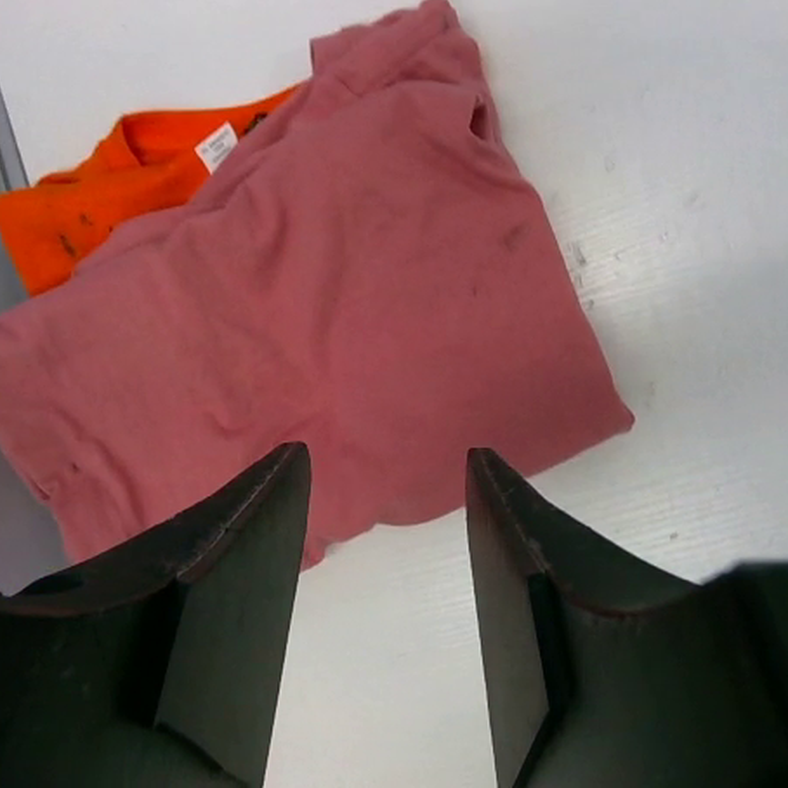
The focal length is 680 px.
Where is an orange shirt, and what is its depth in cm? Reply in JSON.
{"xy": [124, 172], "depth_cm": 35.6}
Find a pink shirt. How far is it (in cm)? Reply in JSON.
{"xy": [315, 302], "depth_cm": 32.5}
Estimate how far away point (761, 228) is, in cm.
32.0
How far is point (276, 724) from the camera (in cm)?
39.3
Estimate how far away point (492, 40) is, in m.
0.338
